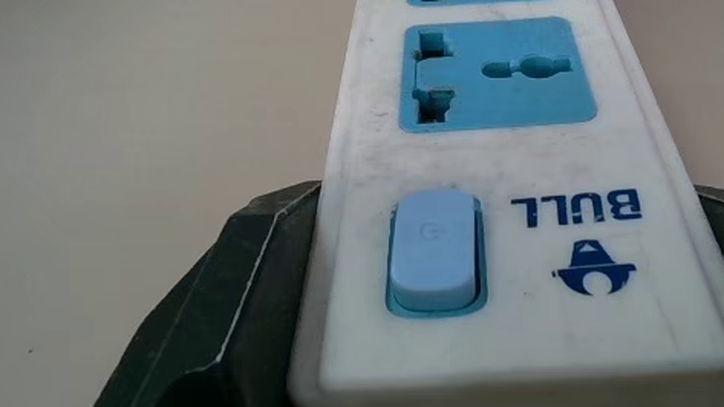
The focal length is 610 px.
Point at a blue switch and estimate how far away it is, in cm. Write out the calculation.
Pixel: (437, 279)
Opposite edges: (389, 252), (481, 252)
Size in pixels = 481 − 389 = 92 px
Actual size ≈ 1.1 cm
Distance = focal length × actual size ÷ size in pixels = 610 × 1.1 ÷ 92 = 7.3 cm
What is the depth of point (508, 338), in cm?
6.9
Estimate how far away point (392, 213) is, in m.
0.082
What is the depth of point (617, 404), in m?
0.069
